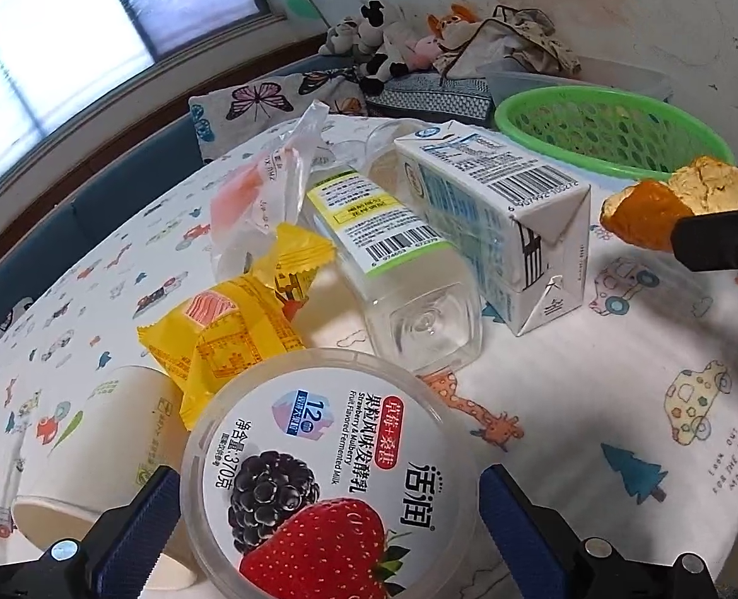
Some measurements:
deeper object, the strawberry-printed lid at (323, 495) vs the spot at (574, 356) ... the spot at (574, 356)
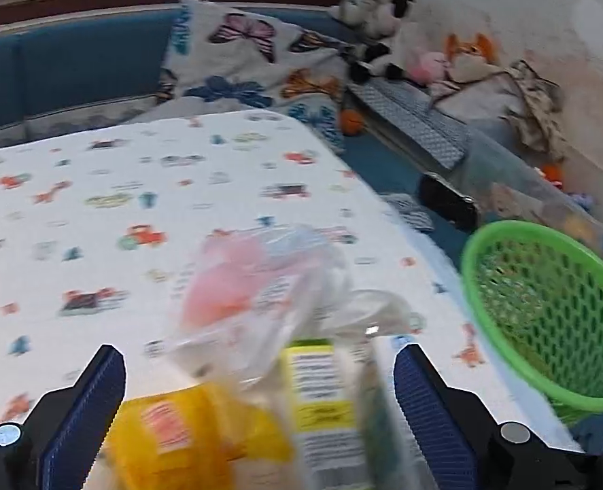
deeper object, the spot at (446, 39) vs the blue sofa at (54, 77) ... the spot at (446, 39)
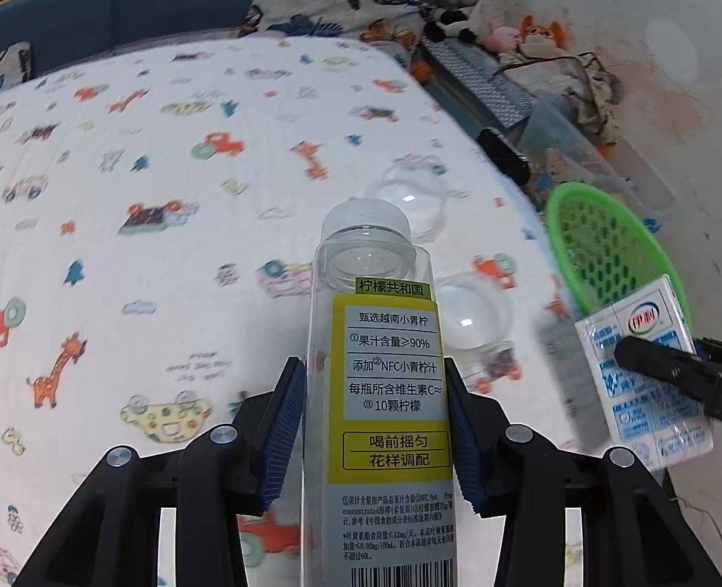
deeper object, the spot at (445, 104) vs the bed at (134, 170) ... the spot at (445, 104)
